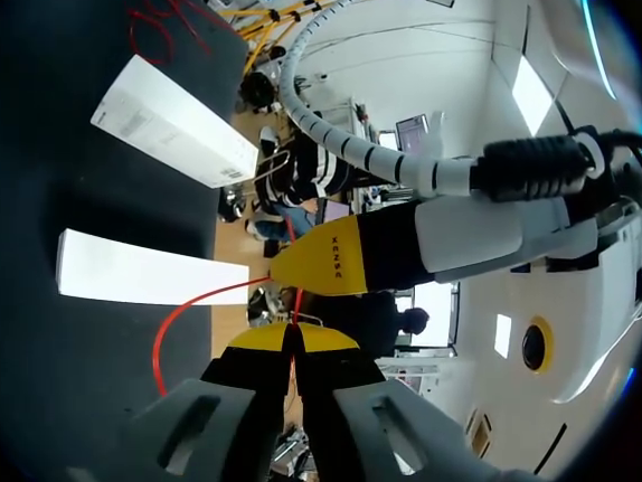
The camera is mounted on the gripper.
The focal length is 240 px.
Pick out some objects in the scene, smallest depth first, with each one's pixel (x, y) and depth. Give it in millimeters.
- white box: [143, 107]; 220 mm
- white box: [169, 270]; 241 mm
- computer monitor: [411, 132]; 2110 mm
- computer monitor: [387, 139]; 2263 mm

